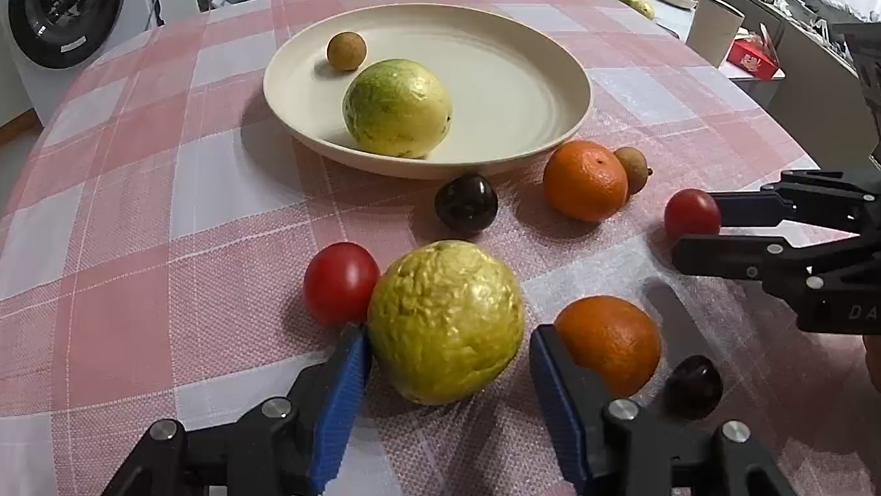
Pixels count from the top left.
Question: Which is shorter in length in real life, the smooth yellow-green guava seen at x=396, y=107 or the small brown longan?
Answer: the small brown longan

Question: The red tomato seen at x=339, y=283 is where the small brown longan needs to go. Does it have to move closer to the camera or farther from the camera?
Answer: closer

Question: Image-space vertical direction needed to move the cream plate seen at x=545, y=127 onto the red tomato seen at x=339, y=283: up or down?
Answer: down

